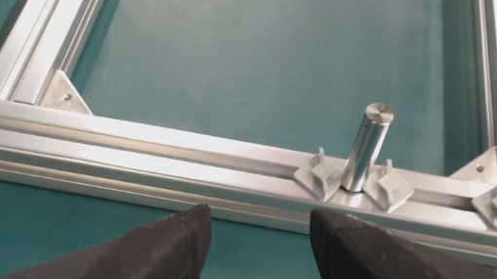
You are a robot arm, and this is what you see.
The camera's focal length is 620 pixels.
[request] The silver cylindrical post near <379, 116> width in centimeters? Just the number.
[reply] 1.1
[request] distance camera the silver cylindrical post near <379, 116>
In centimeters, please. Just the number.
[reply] 26.2
